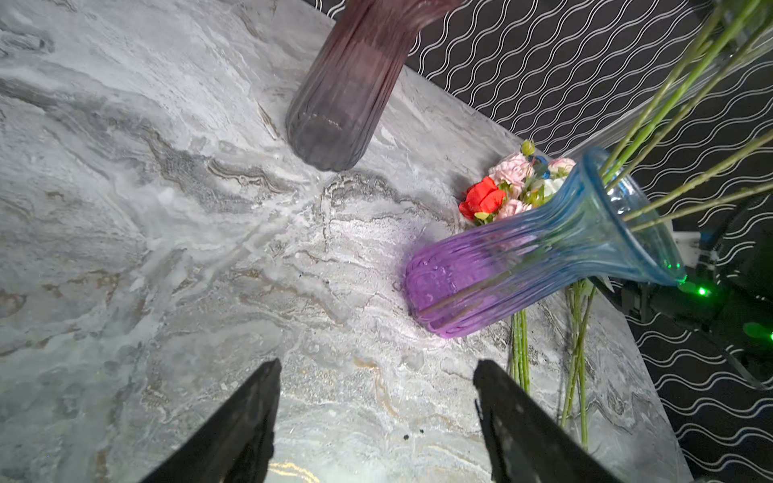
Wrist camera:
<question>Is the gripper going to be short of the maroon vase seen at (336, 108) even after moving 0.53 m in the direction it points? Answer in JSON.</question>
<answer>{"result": false}</answer>
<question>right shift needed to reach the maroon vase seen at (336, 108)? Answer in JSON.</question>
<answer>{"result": false}</answer>
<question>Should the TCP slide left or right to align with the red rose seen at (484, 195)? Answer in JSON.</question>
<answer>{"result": "right"}</answer>
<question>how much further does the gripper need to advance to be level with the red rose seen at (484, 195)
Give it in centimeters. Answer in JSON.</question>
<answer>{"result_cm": 35.3}</answer>
